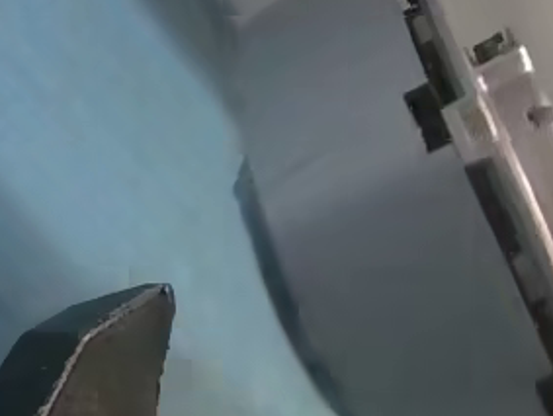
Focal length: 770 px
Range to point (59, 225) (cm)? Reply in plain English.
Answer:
The depth of point (59, 225) is 23.1 centimetres.
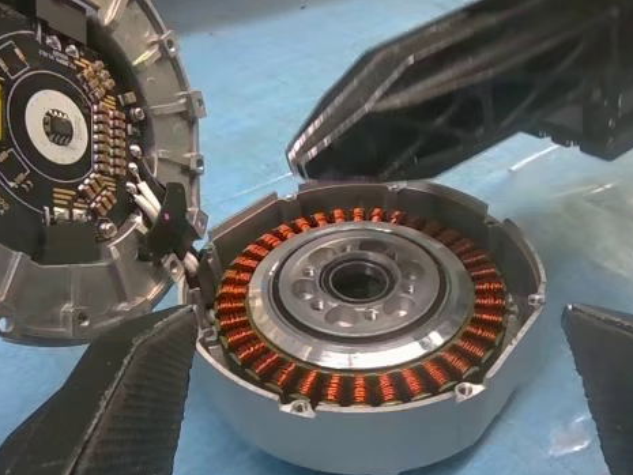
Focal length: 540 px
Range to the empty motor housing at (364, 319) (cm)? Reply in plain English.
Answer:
The depth of the empty motor housing at (364, 319) is 13.6 centimetres.
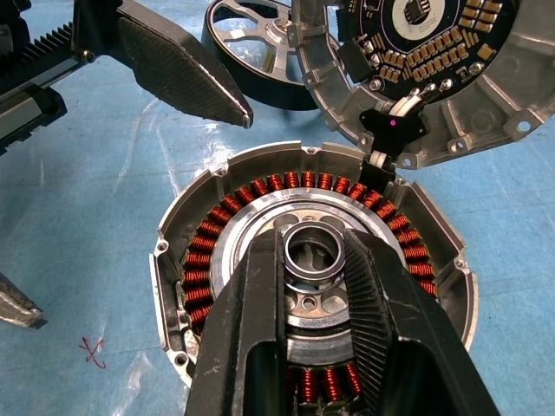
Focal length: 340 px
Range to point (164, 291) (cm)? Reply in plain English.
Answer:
The depth of point (164, 291) is 9.5 centimetres.
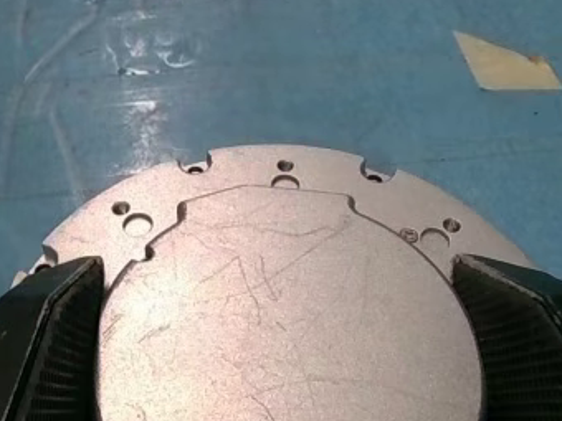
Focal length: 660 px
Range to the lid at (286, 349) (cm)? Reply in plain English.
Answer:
The depth of the lid at (286, 349) is 8.7 centimetres.
